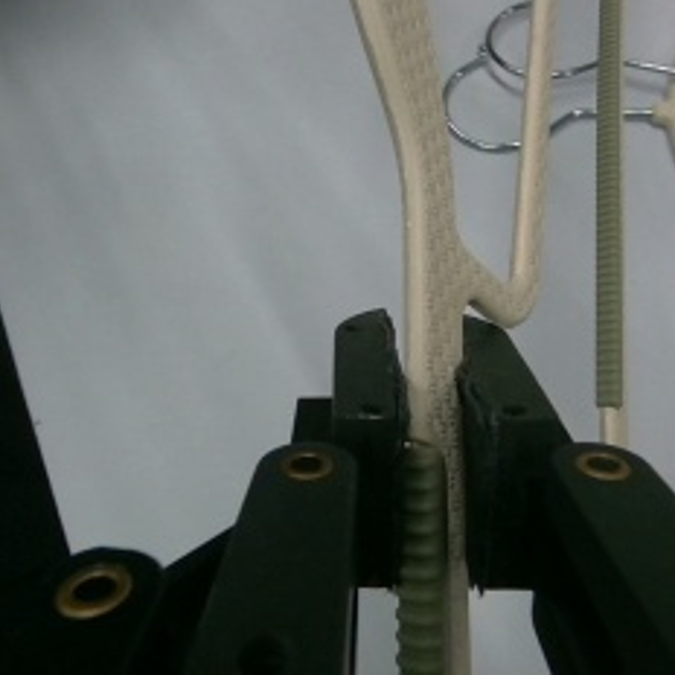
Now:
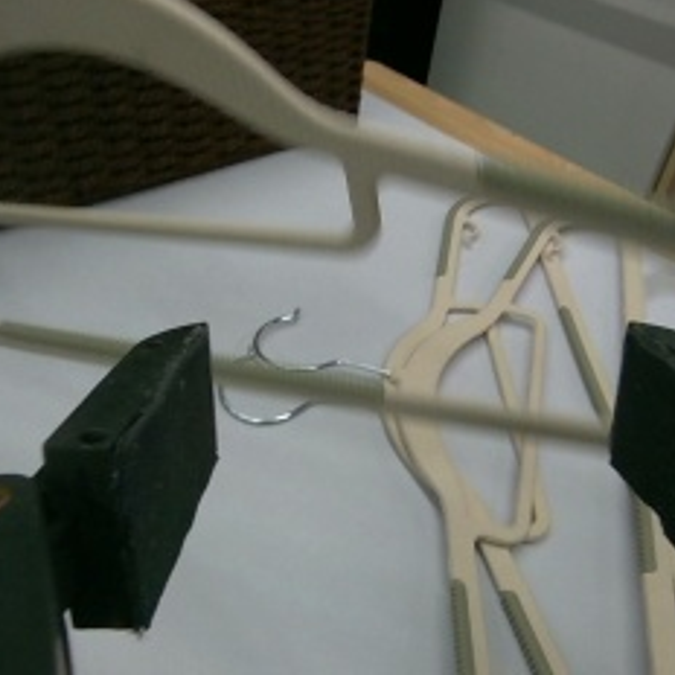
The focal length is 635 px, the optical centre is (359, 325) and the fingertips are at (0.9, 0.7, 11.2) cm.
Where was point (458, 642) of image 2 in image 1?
out of view
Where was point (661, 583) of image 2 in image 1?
out of view
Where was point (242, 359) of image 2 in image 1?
[471, 65]
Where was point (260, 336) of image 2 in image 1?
[494, 30]
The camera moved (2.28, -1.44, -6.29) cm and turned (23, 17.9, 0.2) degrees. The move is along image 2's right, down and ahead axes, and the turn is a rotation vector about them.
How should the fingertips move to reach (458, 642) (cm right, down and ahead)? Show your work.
Same point in image 1: out of view, so can't triangulate
Estimated depth ≈ 23.2 cm
Right of the camera = (x - centre x) × depth / focal length = (458 - 359) × 23.2 / 635 = 3.6 cm
Down from the camera = (y - centre y) × depth / focal length = (642 - 325) × 23.2 / 635 = 11.6 cm
Offset = (right, down, depth) - fingertips = (3.6, 11.6, 23.2) - (0.9, 0.7, 11.2) = (2.7, 10.9, 12.0) cm
Between the fingers? no
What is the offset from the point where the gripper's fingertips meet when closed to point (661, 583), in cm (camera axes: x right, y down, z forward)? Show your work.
Same point in image 1: out of view, so can't triangulate
Estimated depth ≈ 25.6 cm
Right of the camera ≈ 12.3 cm
Down from the camera ≈ 10.5 cm
Offset = (right, down, depth) - fingertips = (12.3, 10.5, 25.6) - (0.9, 0.7, 11.2) = (11.4, 9.8, 14.4) cm
Between the fingers? no
